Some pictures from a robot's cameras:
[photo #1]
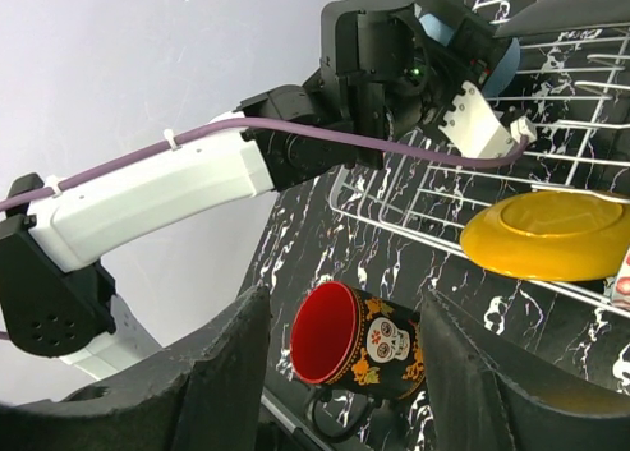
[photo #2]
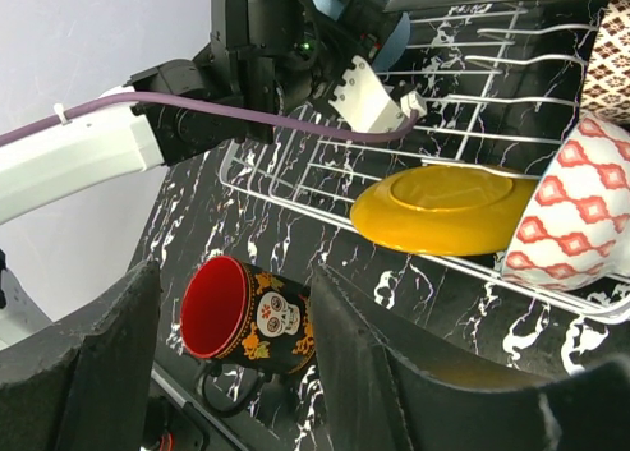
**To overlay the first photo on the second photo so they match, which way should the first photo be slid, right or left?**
left

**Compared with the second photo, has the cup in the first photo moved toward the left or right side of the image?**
right

